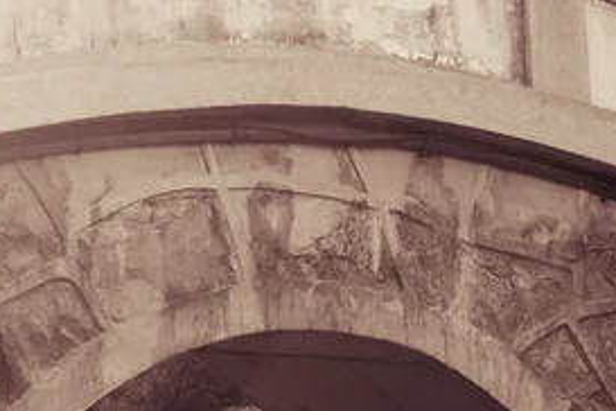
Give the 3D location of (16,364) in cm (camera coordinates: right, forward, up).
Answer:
(-115, 621, -63)

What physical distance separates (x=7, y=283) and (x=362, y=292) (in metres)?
1.61

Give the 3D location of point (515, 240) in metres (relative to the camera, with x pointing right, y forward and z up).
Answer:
(0.96, 7.40, -0.16)

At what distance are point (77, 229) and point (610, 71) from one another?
2.72m

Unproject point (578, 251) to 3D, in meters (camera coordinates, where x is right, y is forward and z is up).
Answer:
(1.27, 7.56, -0.22)

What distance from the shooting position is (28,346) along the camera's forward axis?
246 inches

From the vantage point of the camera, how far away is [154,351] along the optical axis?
257 inches

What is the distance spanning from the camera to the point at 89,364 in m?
6.33

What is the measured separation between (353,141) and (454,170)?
55cm

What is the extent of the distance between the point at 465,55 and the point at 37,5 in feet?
6.63

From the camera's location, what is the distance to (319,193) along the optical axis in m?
6.95

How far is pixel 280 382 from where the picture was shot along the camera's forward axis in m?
9.09

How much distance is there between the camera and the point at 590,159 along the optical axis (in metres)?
7.32

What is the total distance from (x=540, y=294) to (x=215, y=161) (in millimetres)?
1735

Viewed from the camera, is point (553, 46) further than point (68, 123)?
Yes

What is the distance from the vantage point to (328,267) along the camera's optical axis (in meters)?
6.93

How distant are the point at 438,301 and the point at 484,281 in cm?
27

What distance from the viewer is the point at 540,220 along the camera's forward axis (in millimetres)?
7475

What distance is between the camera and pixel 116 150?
6514mm
